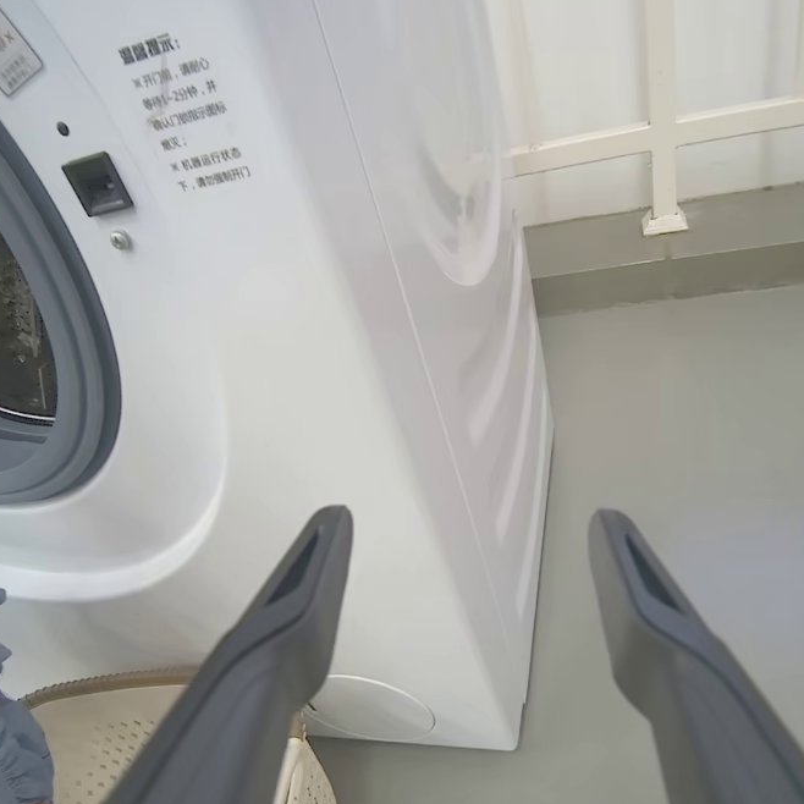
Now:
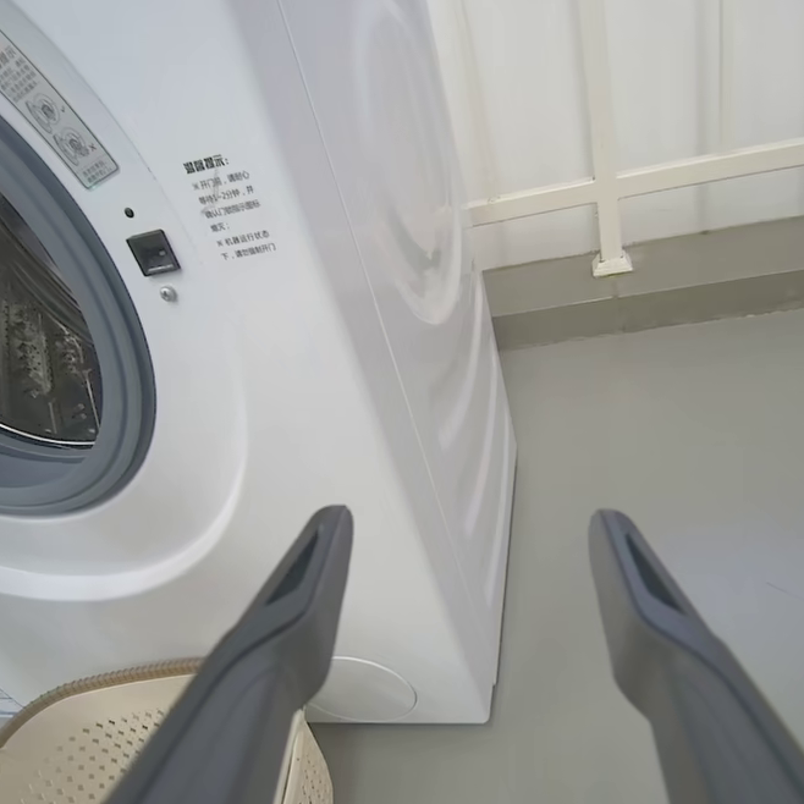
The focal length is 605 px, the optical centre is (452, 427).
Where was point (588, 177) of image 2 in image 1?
[642, 122]
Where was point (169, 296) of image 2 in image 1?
[121, 243]
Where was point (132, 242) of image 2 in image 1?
[70, 171]
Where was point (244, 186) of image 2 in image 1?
[204, 81]
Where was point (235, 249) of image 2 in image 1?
[196, 176]
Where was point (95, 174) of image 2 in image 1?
[16, 75]
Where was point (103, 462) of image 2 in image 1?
[67, 445]
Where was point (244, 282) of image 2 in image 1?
[211, 223]
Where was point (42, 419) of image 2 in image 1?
[29, 388]
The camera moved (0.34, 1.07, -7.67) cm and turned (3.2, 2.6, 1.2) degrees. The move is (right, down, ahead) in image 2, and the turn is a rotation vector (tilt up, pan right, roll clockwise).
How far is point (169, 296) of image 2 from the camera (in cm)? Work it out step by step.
Match in image 1: (121, 243)
Lens distortion: small
With the camera's turn undone = (121, 243) rotated by (-3.2, -2.6, -1.2) degrees = (86, 282)
Parallax in x = 86 - 169 = -83 px
Pixels from centre = 86 - 452 = -366 px
Depth = (focal length * move right - pixels from centre * move ahead) / parallax = (605 * 0.34 - (-366) * (-7.67)) / (-83) = (205.7 - 2807.22) / (-83) = -2601.52 / (-83) = 31.3 cm
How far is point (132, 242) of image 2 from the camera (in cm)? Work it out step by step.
Match in image 1: (70, 171)
Lens distortion: too large to triangulate
Depth ≈ 30.2 cm
